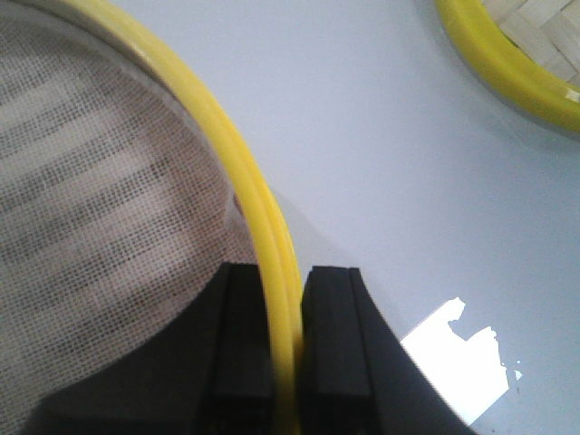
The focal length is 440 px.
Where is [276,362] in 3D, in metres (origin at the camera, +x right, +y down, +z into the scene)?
(-0.003, 0.032, 0.087)

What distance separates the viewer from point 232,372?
0.08 metres

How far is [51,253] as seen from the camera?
0.15 m

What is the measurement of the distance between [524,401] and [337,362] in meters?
0.19

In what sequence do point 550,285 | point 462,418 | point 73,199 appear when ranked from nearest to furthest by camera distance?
point 73,199, point 462,418, point 550,285

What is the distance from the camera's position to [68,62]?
16.5cm

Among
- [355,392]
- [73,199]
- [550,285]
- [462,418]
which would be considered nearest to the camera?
[355,392]

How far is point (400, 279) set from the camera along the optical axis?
0.743 feet

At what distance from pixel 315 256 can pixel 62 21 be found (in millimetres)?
147

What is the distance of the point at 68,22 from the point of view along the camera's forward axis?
158 millimetres

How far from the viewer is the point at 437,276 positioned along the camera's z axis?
22.9 cm

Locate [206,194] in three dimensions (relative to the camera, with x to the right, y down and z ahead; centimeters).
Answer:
(-3.0, -0.1, 15.5)

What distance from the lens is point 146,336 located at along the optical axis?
0.15 m

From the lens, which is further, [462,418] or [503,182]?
[503,182]

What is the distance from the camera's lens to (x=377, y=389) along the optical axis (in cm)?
7.3

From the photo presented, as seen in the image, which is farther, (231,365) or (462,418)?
(462,418)

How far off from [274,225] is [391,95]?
0.583ft

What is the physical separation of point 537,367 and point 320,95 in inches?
7.02

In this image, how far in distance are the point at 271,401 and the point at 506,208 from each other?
207 mm

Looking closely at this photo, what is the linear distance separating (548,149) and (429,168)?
2.81 inches

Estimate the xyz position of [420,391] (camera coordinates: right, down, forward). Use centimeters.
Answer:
(2.1, 3.2, 7.3)

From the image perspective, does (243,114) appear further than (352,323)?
Yes

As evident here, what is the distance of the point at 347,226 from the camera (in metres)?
0.23
